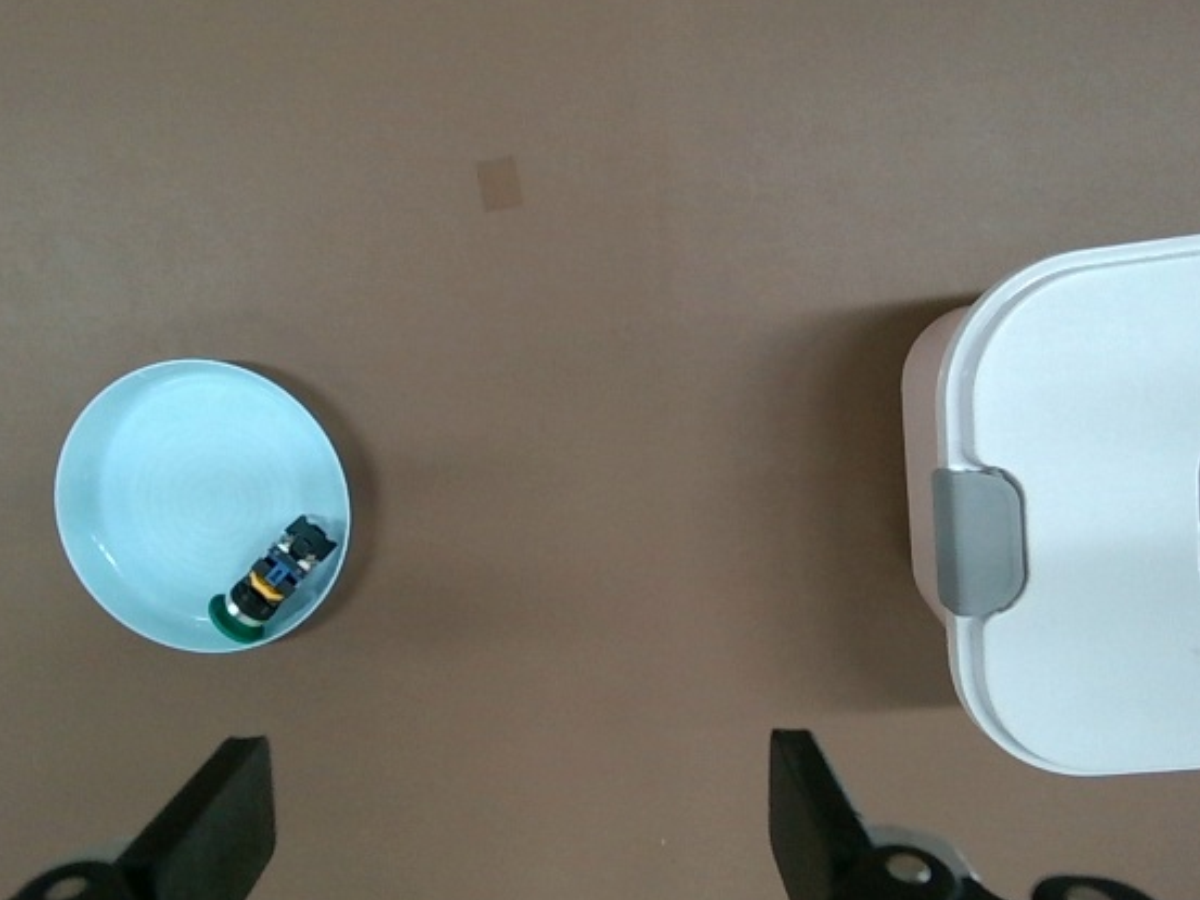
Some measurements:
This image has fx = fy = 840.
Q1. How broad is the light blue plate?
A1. 18.6 centimeters

